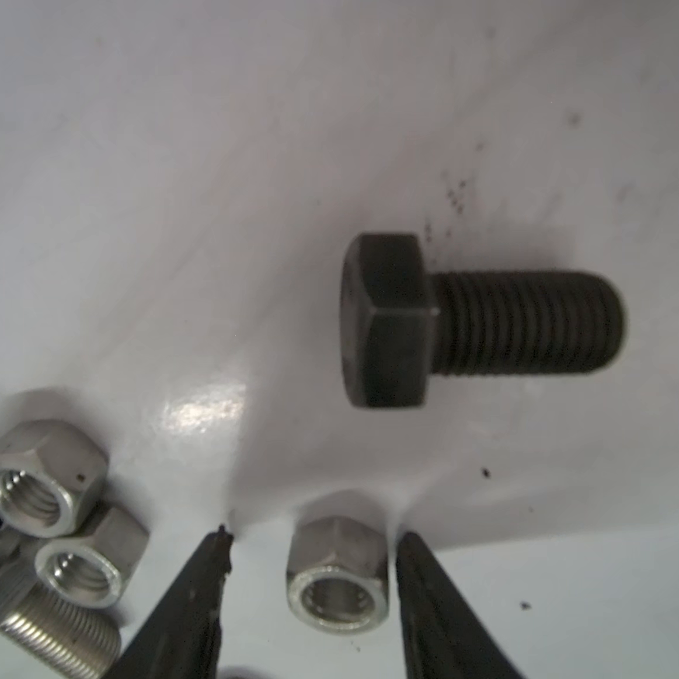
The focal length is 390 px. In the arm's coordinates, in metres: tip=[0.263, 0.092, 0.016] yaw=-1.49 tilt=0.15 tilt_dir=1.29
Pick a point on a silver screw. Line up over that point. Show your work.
Silver screw: at (52, 643)
Spot straight below the gripper: (304, 556)
Gap right in the picture ≈ -0.070 m
Gap up in the picture ≈ -0.033 m
Picture right, in the arm's axes = (cos(yaw), sin(yaw)) = (cos(-1.49), sin(-1.49)) = (0.081, -0.997)
Picture up, in the arm's axes = (-sin(yaw), cos(yaw)) = (0.997, 0.081)
Move = gap right * picture right + gap up * picture up = -0.070 * (0.081, -0.997) + (-0.033) * (0.997, 0.081) = (-0.039, 0.067) m
Target = tip + move = (0.263, 0.092) + (-0.039, 0.067) = (0.224, 0.159) m
Length of the move = sqrt((-0.039)^2 + 0.067^2) = 0.078 m
Lined up already (within 0.02 m)? 0.078 >= 0.02, so no
